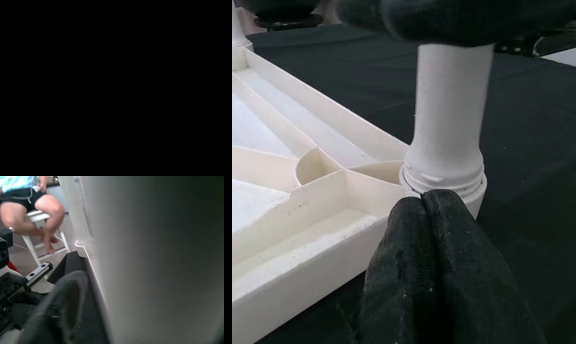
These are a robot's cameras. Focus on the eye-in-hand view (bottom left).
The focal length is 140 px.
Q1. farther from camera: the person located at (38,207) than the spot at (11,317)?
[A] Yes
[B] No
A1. [A]

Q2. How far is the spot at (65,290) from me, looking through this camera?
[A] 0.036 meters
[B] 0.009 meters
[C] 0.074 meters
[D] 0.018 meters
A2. [C]

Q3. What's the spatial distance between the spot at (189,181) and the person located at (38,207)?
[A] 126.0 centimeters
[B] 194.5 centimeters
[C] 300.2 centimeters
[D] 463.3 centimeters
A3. [A]

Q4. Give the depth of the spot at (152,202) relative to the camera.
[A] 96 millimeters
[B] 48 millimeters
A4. [A]

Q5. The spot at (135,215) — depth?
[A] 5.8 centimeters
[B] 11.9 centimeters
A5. [B]

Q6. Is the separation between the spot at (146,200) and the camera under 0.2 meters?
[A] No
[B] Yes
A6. [B]

